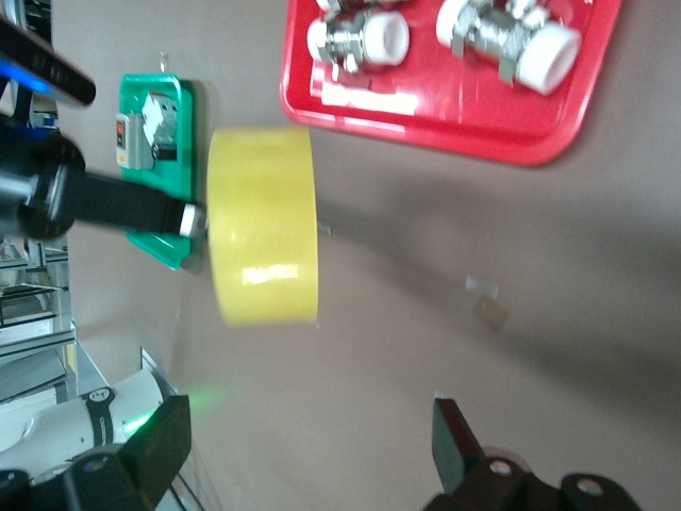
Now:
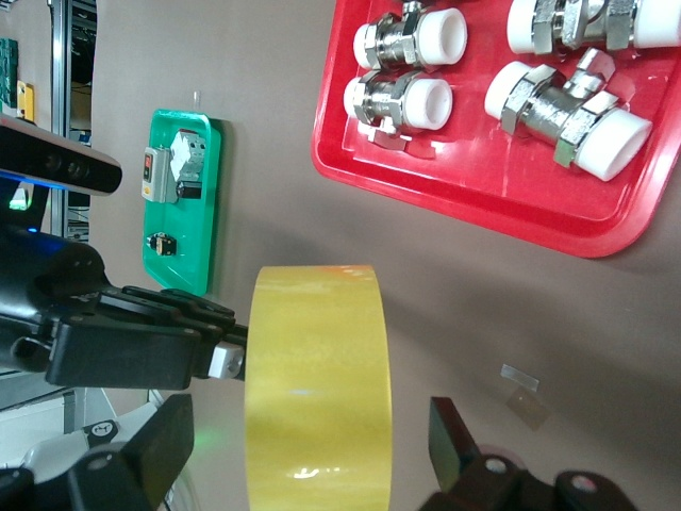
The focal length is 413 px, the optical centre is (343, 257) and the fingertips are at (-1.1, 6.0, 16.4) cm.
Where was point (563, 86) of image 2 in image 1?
[505, 8]
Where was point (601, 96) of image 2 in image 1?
[536, 13]
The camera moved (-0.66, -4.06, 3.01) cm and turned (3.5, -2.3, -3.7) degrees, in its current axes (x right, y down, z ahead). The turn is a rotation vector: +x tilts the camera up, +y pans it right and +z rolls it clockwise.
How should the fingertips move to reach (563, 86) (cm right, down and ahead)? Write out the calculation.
Match in image 1: (505, 8)
Lens distortion: small
With the camera's turn undone = (505, 8) rotated by (-3.5, 2.3, 3.7) degrees = (533, 48)
Disparity in y = 48 - 86 = -38 px
Pixels from centre = 48 - 257 = -209 px
Depth = (focal length · move down - pixels from centre · move ahead) / disparity = (413 · (-4.06) - (-209) · 3.01) / (-38) = (-1676.78 - (-629.09)) / (-38) = -1047.69 / (-38) = 27.6 cm
Right of the camera ≈ 14.9 cm
Down from the camera ≈ -11.5 cm
From the fingertips = (right, down, depth) - fingertips = (14.9, -11.5, 27.6) - (-1.1, 6.0, 16.4) = (16.0, -17.5, 11.2) cm
Between the fingers? no
